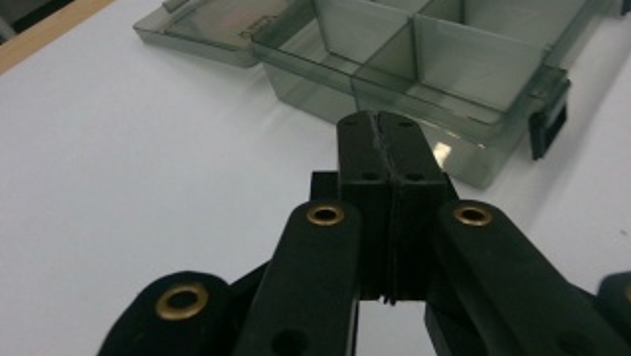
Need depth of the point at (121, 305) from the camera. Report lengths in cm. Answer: 18.5 cm
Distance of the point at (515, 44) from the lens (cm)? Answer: 16.7 cm
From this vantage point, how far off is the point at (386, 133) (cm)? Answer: 10.3 cm
